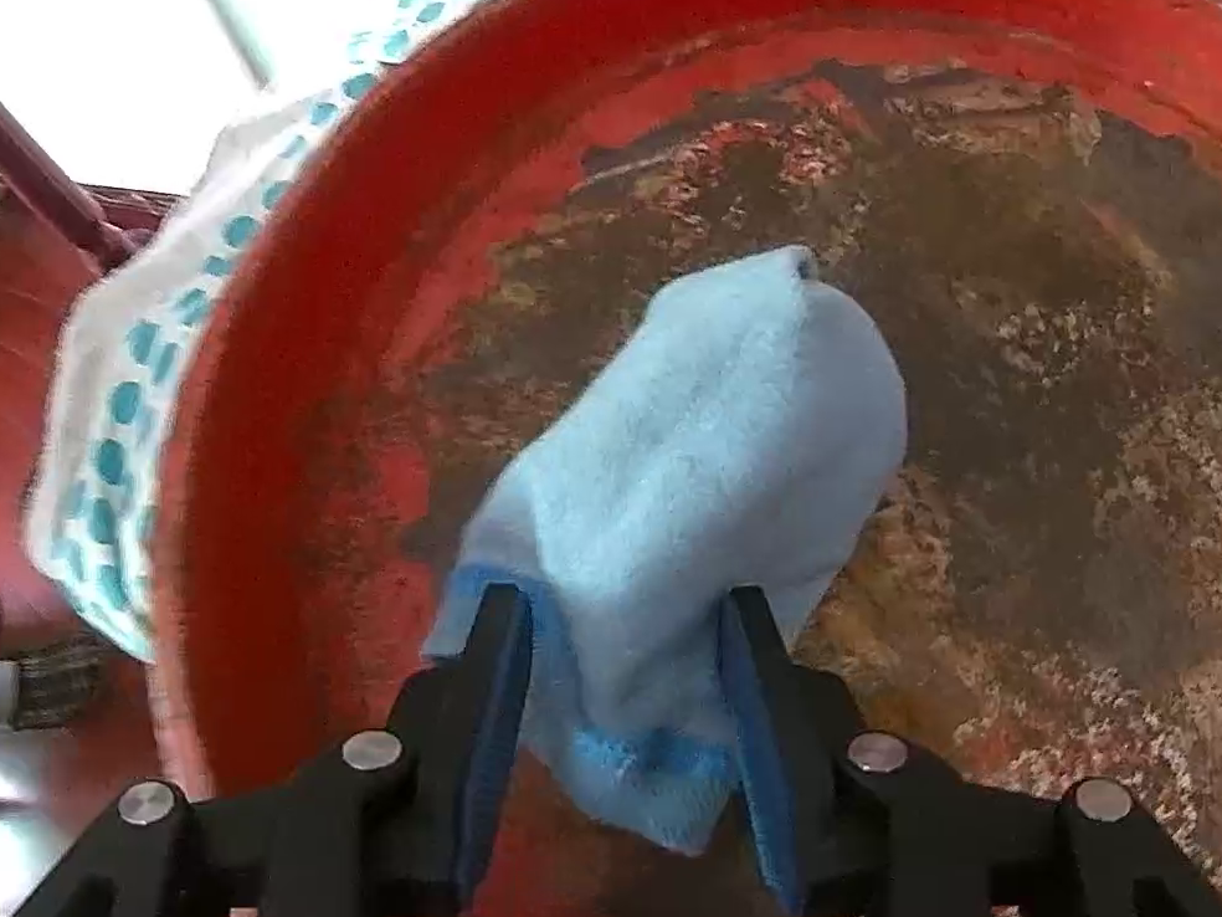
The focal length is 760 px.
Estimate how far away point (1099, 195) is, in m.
0.170
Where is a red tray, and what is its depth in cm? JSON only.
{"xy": [996, 124], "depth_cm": 18.7}
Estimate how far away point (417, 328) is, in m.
0.184
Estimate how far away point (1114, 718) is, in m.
0.114
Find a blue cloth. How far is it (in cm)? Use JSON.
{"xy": [734, 449], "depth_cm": 11.3}
